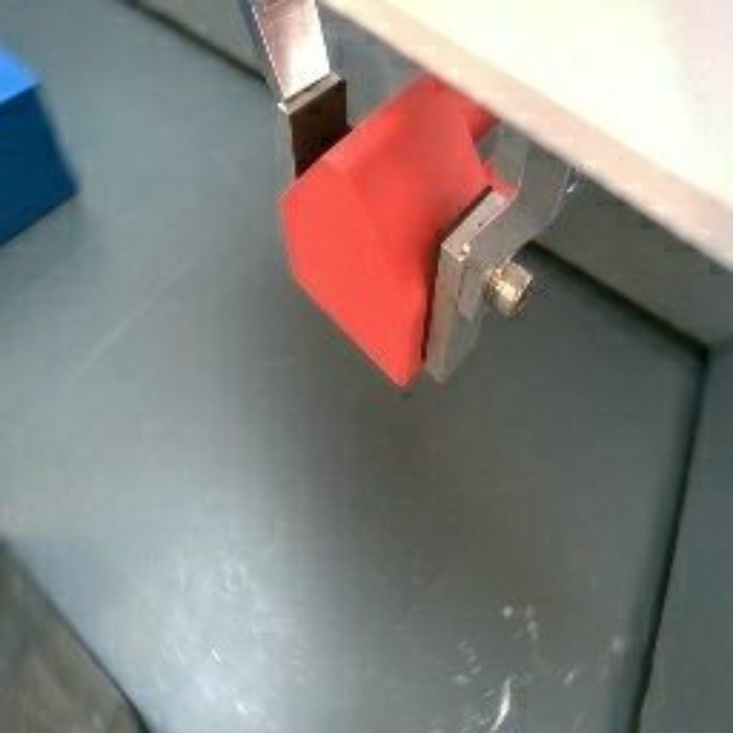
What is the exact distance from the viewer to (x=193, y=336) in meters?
0.220

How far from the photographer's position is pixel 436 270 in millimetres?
121

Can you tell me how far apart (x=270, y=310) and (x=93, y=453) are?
0.094 m

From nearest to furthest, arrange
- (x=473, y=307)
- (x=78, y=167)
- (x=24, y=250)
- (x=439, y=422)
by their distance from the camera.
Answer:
(x=473, y=307) → (x=439, y=422) → (x=24, y=250) → (x=78, y=167)

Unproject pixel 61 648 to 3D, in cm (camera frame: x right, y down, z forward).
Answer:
(-10.1, 7.2, 15.1)

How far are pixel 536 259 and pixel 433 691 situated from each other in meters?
0.188

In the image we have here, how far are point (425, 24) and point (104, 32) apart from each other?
0.363 meters

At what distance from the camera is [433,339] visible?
0.125 m

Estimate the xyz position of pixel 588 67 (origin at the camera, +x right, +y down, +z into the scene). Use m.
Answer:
(0.033, -0.032, 0.064)

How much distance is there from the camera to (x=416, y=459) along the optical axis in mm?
200

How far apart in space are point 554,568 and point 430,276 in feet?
0.390

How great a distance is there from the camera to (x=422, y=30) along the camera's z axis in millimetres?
77

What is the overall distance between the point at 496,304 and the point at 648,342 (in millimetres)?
183

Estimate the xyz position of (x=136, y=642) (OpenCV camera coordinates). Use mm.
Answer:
(-80, 75, 159)

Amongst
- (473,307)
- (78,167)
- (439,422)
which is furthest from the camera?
(78,167)

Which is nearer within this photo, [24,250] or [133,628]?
[133,628]

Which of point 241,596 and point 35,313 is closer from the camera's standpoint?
point 241,596

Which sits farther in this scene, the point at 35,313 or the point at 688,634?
the point at 35,313

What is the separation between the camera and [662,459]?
0.209 m

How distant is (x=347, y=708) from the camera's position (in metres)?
0.155

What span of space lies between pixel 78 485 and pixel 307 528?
96mm

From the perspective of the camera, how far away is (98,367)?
0.208m

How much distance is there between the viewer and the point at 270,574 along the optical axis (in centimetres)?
17.3
